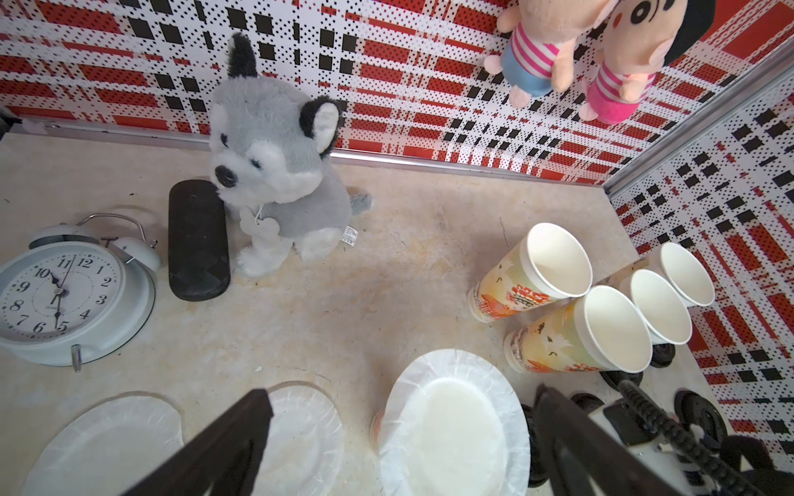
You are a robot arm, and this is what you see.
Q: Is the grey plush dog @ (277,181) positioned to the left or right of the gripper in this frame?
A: Left.
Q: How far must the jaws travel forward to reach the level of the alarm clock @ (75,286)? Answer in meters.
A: 0.172 meters.
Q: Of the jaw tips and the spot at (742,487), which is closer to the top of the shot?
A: The jaw tips.
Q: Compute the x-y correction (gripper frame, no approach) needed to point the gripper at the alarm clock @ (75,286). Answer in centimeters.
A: 33.0 centimeters to the left, 7.5 centimeters down.
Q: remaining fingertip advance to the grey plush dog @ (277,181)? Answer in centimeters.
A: 20.2 centimeters.
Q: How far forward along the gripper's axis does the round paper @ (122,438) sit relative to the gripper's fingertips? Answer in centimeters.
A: 10.2 centimeters.
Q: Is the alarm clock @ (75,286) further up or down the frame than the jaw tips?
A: Up.
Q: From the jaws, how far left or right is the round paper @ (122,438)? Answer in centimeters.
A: 27.4 centimeters to the left.
